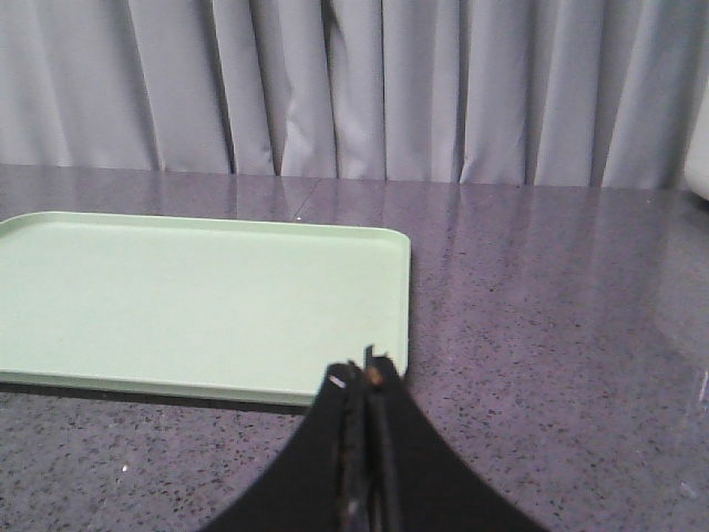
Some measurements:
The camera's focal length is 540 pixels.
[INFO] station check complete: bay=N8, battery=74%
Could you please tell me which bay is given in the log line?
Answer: The bay given in the log line is N8.
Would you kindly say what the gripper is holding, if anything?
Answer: Nothing, it looks empty
How far is the curtains @ x=443, y=90 beyond the tray @ x=201, y=300 as seen from the camera? Give it in m. A rough figure will do. Tell me briefly.
Answer: Depth difference is 0.31 m.
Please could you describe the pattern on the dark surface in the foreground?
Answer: Speckled, with small light flecks
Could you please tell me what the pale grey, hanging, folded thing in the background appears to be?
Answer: A curtain
How much deeper does the point at x=108, y=261 sit in the image than the point at x=655, y=462? Give it in m. A rough figure will do. Tell me briefly.
Answer: 0.20 m more distance.
